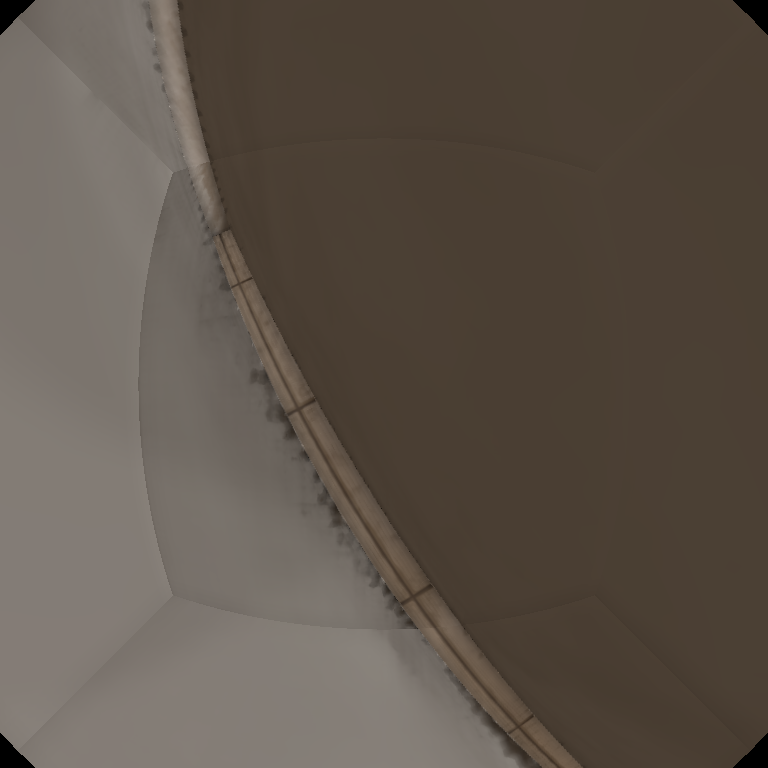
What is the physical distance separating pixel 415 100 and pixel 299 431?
868 millimetres

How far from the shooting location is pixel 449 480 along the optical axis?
0.210 m

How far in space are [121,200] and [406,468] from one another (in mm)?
306

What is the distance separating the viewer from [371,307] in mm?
188

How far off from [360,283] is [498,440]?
12.1 centimetres

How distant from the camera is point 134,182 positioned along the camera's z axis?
0.313ft

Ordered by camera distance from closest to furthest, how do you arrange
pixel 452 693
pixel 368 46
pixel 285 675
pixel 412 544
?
pixel 285 675 → pixel 368 46 → pixel 452 693 → pixel 412 544

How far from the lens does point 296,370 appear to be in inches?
37.69

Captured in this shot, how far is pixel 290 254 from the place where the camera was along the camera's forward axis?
32.2 centimetres

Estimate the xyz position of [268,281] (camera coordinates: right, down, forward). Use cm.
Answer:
(-26.3, -23.4, 65.4)

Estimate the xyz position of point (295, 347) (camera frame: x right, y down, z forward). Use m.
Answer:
(-0.219, -0.090, 0.750)

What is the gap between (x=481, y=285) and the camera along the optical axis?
0.311 ft

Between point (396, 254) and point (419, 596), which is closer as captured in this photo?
point (396, 254)

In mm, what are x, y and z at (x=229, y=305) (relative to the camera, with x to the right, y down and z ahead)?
(-310, -158, 562)

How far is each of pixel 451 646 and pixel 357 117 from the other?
0.976 meters

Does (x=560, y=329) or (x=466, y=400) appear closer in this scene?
(x=560, y=329)

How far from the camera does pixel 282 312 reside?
0.664m

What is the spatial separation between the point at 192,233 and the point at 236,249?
106.9 centimetres

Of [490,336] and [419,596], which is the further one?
[419,596]

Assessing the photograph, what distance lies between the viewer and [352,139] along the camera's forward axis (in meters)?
0.109

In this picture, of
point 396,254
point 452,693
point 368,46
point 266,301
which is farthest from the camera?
point 266,301

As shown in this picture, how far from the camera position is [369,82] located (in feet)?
0.255

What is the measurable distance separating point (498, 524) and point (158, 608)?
18.2cm
